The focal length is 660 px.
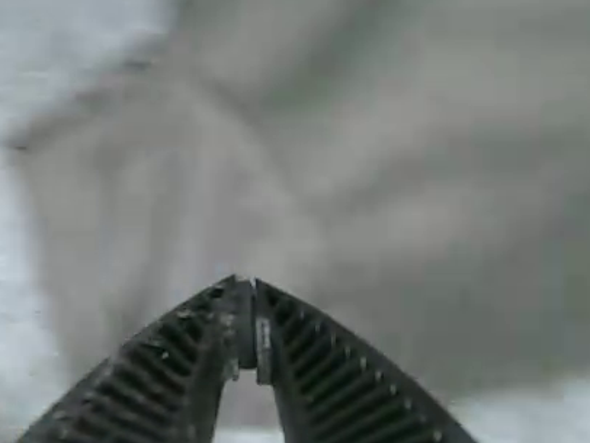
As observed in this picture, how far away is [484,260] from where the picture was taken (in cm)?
20.9

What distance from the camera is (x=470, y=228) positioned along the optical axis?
0.204m

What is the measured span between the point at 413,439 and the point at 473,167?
0.119 metres

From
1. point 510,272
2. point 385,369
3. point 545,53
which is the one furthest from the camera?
point 510,272

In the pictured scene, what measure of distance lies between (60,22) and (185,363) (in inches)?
4.21

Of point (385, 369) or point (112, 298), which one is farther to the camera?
point (112, 298)

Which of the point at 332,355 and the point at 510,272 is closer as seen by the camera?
the point at 332,355

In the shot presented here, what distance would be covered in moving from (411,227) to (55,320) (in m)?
0.114

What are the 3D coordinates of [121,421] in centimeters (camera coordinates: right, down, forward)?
(-2.4, 2.8, 9.3)

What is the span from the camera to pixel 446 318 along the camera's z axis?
21.8cm

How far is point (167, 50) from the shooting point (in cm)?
17.5

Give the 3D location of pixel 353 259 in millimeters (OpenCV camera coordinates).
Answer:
(18, 12, 206)

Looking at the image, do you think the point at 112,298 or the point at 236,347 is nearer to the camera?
the point at 236,347

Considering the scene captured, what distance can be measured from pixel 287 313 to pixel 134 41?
0.091 meters

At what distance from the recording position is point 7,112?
0.179m

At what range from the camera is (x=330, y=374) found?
4.19 inches

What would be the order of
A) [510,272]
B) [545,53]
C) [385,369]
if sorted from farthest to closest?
[510,272]
[545,53]
[385,369]

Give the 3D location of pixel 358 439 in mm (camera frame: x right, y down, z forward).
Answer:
(9, 30, 93)

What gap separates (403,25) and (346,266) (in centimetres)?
7.5

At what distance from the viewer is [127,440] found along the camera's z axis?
89 mm

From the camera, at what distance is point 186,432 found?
3.72 inches

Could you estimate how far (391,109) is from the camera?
0.612 feet
